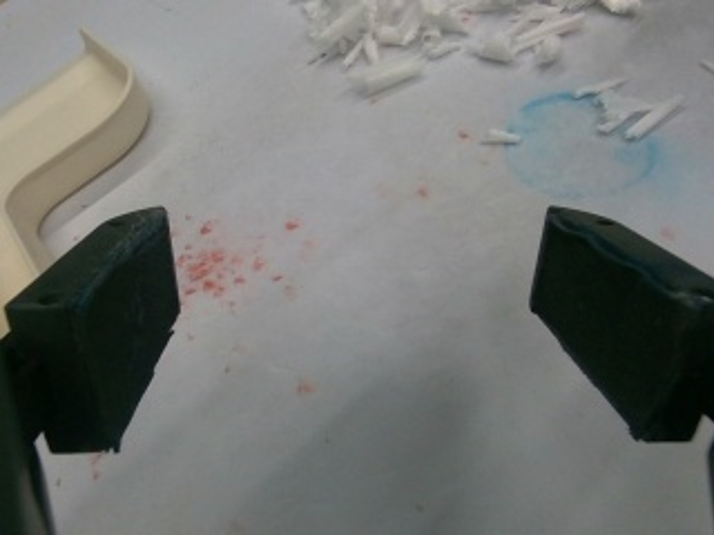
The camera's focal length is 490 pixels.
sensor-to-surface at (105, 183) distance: 19.7cm
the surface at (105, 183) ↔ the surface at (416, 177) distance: 12.9cm
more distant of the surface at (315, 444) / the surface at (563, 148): the surface at (563, 148)
